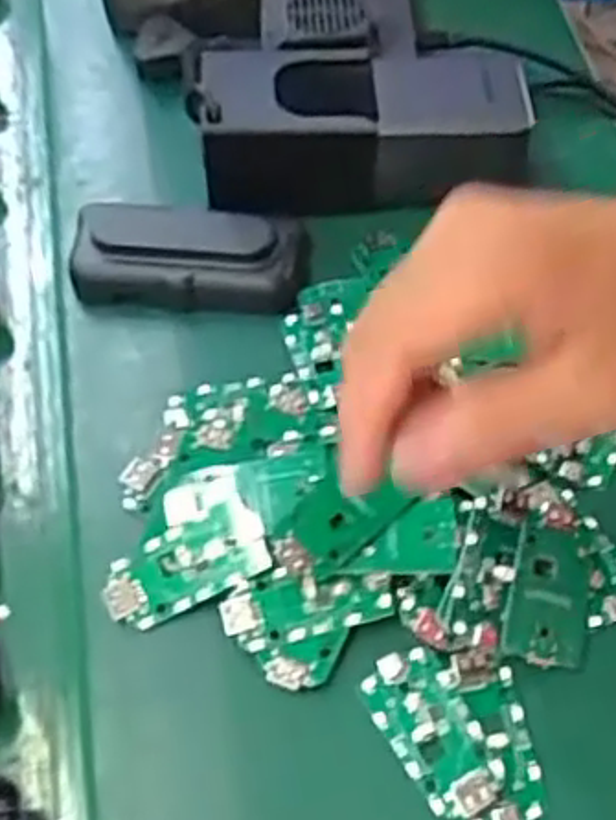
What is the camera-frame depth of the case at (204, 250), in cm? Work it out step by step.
Opposite edges: (70, 253), (308, 267)
Real span across the line of sight ≈ 11.1 cm
Apparent span = sqrt((308 - 70)^2 + (267 - 253)^2) = 238 px
Focal length ≈ 1050 px
Distance from the camera = focal length * real span / apparent span = 1050 * 11.1 / 238 = 49.0 cm
